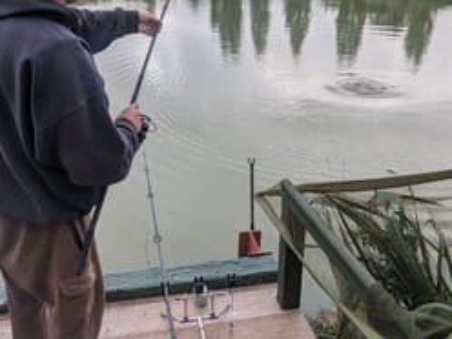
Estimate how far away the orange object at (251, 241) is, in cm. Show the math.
Edges: (249, 229), (249, 257)
Real span ~ 14.5 cm
Span in the image = 257 - 229 = 28 px
Focal length ~ 450 px
Distance = focal length * real span / span in the image = 450 * 14.5 / 28 = 233.0 cm
